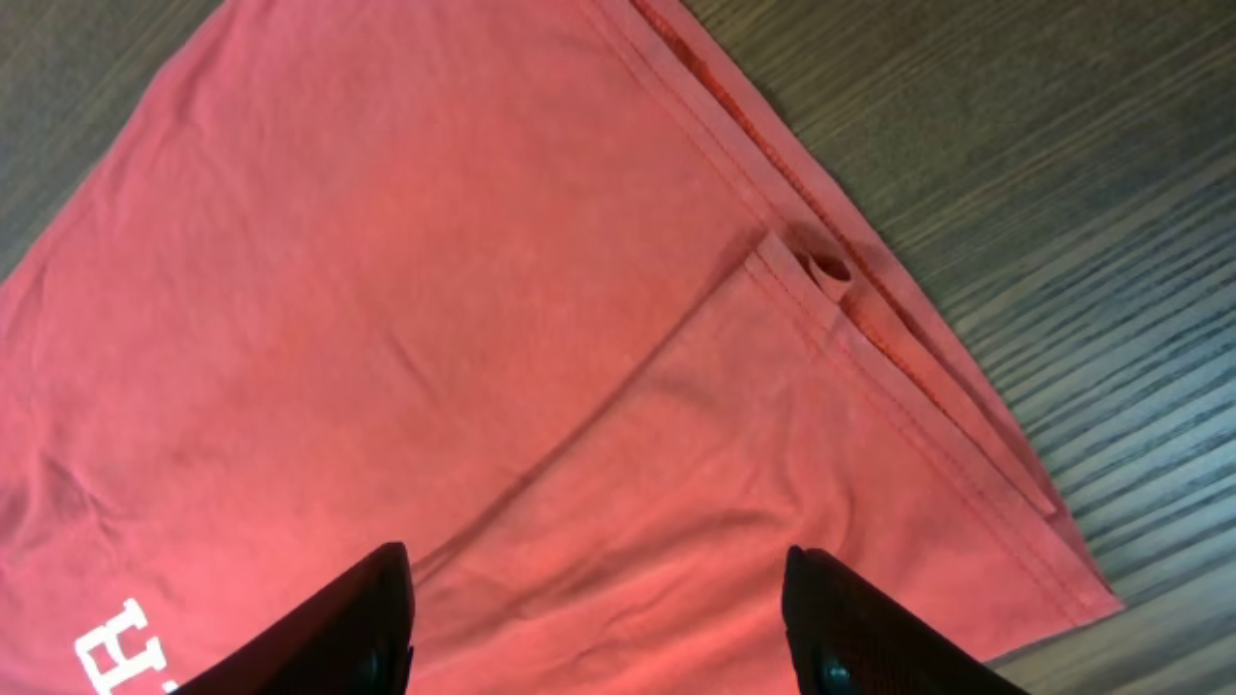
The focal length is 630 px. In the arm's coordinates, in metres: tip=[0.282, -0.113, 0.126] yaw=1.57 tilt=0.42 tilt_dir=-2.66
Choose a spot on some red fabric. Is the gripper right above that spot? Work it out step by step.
Red fabric: pixel (427, 307)
Going straight down, the gripper lands at: (691, 418)
Gap right in the picture: about -0.105 m
Gap up in the picture: about 0.041 m
Picture right, in the arm's axes = (cos(yaw), sin(yaw)) = (cos(1.57), sin(1.57)) = (0.001, 1.000)
Picture up, in the arm's axes = (-sin(yaw), cos(yaw)) = (-1.000, 0.001)
Move = gap right * picture right + gap up * picture up = -0.105 * (0.001, 1.000) + 0.041 * (-1.000, 0.001) = (-0.041, -0.105) m
New position = tip + move = (0.282, -0.113) + (-0.041, -0.105) = (0.241, -0.218) m
Length of the move = sqrt((-0.041)^2 + (-0.105)^2) = 0.113 m
Lined up (within 0.02 m)? 0.113 >= 0.02, so no
